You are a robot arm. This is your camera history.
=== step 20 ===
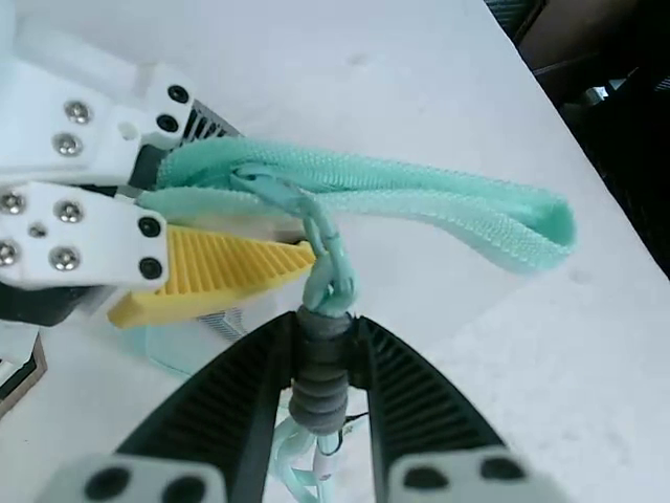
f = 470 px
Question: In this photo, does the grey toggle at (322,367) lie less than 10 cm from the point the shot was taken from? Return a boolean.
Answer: False

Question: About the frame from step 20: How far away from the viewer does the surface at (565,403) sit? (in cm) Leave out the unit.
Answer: 38.6

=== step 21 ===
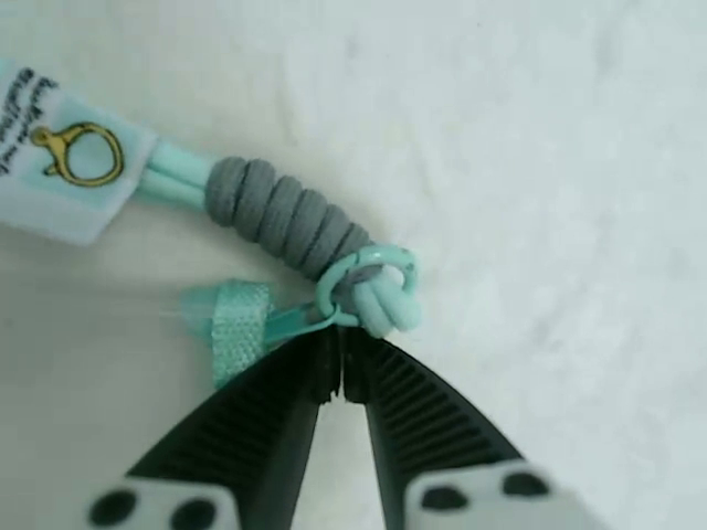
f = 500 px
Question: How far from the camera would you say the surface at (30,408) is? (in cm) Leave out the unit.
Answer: 15.0

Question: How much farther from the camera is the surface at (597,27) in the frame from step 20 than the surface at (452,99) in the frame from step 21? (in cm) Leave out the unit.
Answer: 117.1

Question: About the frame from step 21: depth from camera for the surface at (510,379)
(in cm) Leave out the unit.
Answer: 15.2

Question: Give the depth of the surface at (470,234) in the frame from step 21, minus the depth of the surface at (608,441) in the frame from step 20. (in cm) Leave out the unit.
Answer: -24.6

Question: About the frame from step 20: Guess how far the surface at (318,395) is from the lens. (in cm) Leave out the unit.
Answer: 13.1

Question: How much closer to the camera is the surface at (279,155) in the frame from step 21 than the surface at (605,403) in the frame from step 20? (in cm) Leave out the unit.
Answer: 26.4

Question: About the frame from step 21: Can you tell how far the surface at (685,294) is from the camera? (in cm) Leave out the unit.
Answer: 14.7

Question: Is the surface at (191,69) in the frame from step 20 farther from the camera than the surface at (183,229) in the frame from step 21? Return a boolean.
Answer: True

